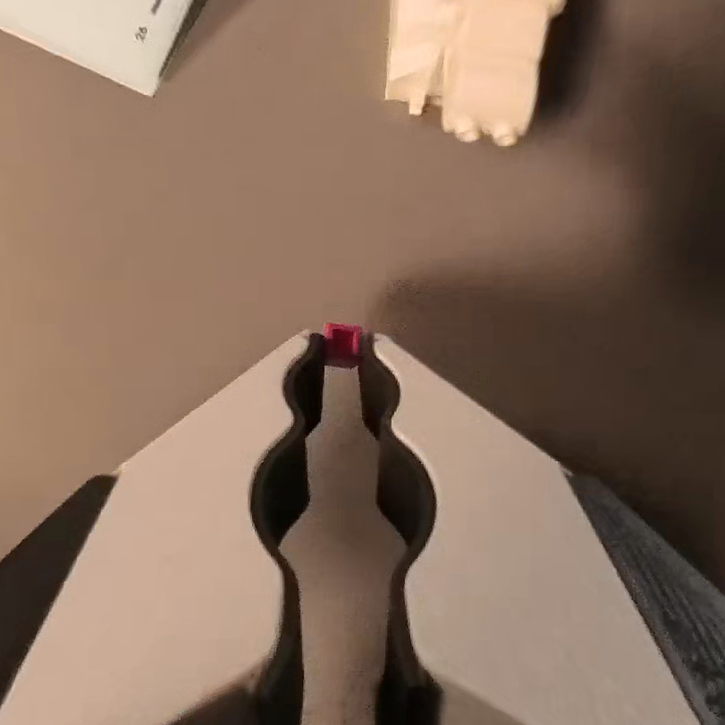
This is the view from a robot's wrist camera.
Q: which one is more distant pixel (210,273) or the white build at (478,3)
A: Pixel (210,273)
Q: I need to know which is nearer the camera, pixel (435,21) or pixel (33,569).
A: Pixel (33,569)
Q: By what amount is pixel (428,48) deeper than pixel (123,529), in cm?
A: 10.6 centimeters
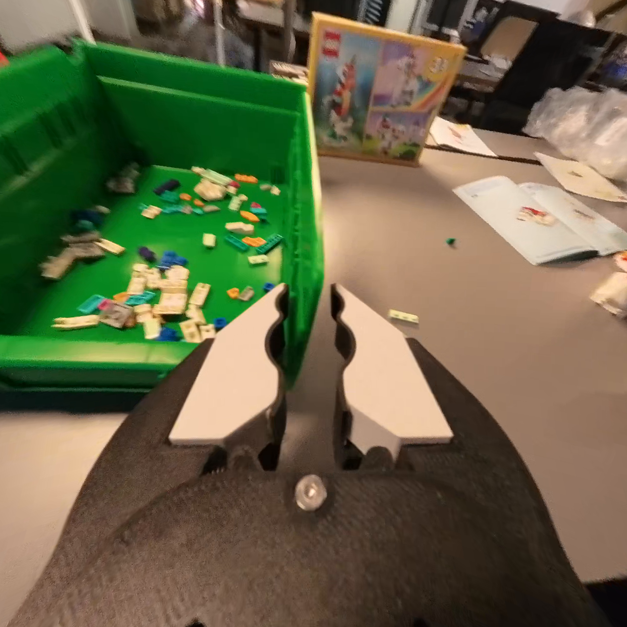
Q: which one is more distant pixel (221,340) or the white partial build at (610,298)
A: The white partial build at (610,298)
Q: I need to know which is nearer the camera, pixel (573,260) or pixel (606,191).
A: Pixel (573,260)
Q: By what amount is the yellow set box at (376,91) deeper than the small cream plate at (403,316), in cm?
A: 12.1 centimeters
